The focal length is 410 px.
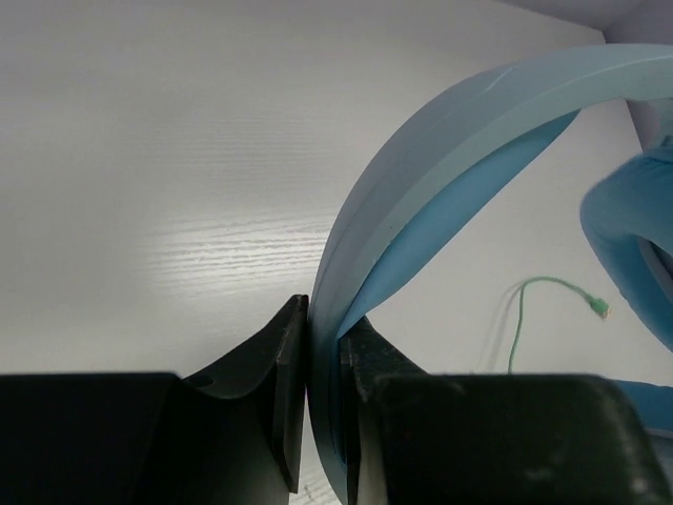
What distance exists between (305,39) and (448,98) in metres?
0.348

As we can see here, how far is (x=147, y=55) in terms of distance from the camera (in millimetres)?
326

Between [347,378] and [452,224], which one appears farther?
[452,224]

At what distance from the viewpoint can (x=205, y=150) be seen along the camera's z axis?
0.329 m

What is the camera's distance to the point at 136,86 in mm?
316

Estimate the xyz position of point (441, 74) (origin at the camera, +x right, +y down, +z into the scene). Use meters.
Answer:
(0.120, -0.217, 0.482)

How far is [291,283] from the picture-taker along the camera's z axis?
13.20 inches

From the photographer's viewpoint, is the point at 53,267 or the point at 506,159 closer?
the point at 506,159

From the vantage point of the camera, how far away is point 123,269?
0.282m

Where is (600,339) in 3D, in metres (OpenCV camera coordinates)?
(0.320, 0.099, 0.498)

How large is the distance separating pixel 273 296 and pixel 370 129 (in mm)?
199

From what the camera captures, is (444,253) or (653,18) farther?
(653,18)

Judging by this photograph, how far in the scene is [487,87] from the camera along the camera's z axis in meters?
0.098

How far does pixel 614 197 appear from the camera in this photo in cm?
14.2

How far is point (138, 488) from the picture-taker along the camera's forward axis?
0.032m

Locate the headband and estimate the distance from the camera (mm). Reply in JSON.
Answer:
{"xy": [452, 137], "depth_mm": 93}

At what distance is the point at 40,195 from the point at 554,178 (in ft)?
1.808

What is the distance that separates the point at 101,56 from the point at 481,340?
1.354 feet
